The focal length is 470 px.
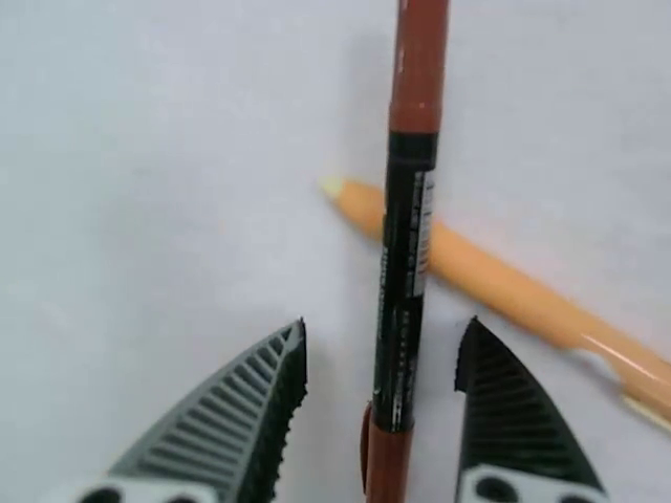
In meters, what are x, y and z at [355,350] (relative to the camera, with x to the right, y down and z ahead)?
(0.006, 0.031, 0.153)

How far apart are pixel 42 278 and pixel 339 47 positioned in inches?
5.35

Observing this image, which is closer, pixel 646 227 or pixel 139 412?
pixel 646 227

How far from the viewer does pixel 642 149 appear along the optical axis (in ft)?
0.367

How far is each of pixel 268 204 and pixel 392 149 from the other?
49 mm

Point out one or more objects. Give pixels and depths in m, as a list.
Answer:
- white table (137, 157): 0.150 m
- orange pencil (503, 286): 0.127 m
- brown-and-black pen (404, 263): 0.117 m

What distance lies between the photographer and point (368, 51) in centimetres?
12.3

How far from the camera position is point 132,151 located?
0.149m

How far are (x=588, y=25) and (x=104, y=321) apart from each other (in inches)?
6.88

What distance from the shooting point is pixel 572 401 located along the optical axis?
0.457 feet

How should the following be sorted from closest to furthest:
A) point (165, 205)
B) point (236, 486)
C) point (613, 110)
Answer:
point (236, 486) < point (613, 110) < point (165, 205)

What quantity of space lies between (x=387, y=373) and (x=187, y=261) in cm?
7.5

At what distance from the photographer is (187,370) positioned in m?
0.171

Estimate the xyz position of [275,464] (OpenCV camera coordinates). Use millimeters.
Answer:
(-13, 44, 99)

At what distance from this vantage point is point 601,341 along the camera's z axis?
0.125 metres

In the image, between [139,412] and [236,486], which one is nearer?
[236,486]

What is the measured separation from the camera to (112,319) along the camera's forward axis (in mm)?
173

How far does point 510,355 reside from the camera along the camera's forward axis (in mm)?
110
